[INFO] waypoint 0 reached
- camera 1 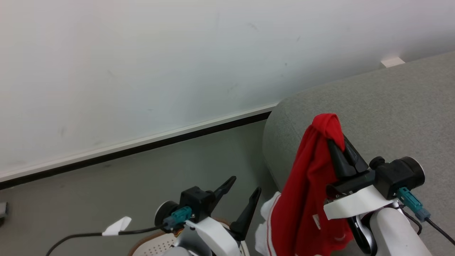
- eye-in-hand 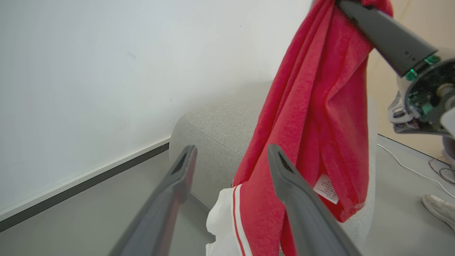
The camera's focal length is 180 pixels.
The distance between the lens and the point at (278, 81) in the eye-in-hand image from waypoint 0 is 17.8 centimetres.
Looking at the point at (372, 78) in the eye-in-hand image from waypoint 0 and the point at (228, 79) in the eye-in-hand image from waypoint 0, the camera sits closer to the point at (228, 79) in the eye-in-hand image from waypoint 0.
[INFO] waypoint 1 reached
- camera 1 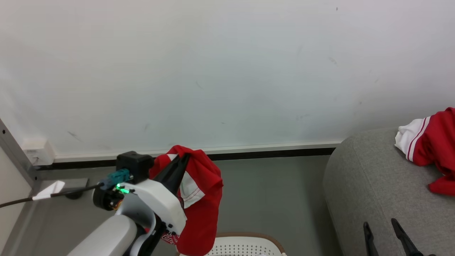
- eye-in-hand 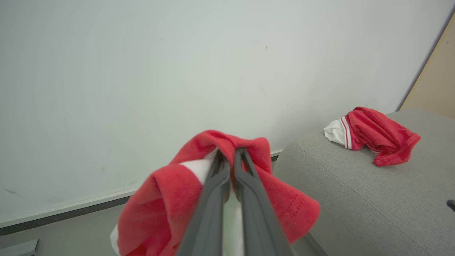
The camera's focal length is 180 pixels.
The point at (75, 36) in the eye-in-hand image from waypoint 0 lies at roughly 42.7 centimetres from the camera.
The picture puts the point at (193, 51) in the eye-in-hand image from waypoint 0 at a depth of 72.5 centimetres.
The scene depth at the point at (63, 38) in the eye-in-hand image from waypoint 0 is 40.9 centimetres.
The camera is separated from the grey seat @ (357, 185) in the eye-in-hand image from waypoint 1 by 45.4 centimetres.
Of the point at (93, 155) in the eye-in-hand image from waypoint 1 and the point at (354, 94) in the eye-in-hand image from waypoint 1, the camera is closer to the point at (93, 155) in the eye-in-hand image from waypoint 1.
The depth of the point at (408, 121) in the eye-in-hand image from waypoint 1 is 73.6 centimetres.
